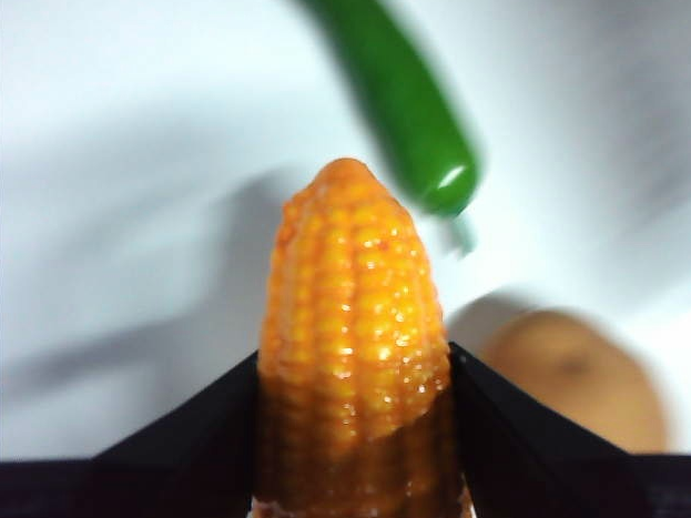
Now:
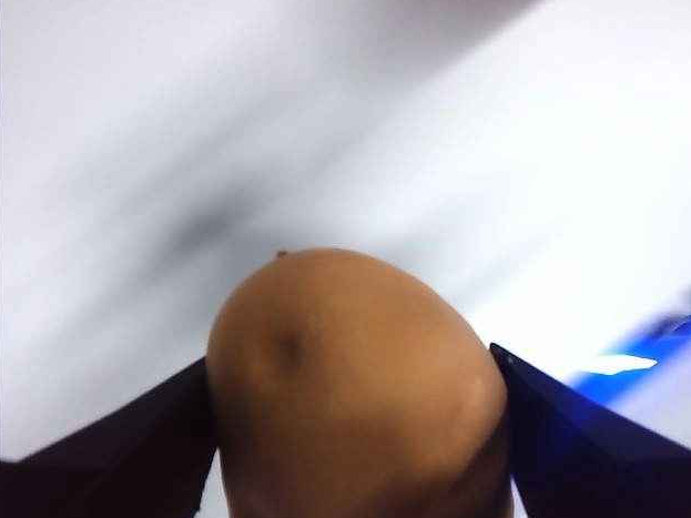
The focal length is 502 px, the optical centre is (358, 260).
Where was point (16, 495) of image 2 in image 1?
on the gripper
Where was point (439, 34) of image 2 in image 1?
[631, 178]
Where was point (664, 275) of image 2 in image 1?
out of view
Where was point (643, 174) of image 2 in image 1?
out of view
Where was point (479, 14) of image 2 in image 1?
[670, 170]
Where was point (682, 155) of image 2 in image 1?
out of view
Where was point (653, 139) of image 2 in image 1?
out of view
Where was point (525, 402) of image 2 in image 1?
on the gripper
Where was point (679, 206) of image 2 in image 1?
out of view
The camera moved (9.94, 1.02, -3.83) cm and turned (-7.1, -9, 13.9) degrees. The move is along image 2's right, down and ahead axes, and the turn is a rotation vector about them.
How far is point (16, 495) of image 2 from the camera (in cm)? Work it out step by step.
Match in image 1: it moves with the camera, so can't triangulate
Depth ≈ 6.2 cm
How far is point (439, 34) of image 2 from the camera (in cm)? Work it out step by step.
Match in image 1: (631, 178)
Lens distortion: small
Corrected for the turn = (631, 178) rotated by (7.1, 9, -13.9) degrees = (715, 16)
Parallax in x = 715 - 439 = 276 px
Pixels from centre = 715 - 358 = 357 px
Depth = (focal length × move right - pixels from centre × move ahead) / parallax = (502 × 9.94 - 357 × (-3.83)) / 276 = (4989.88 - (-1367.31)) / 276 = 6357.19 / 276 = 23.0 cm
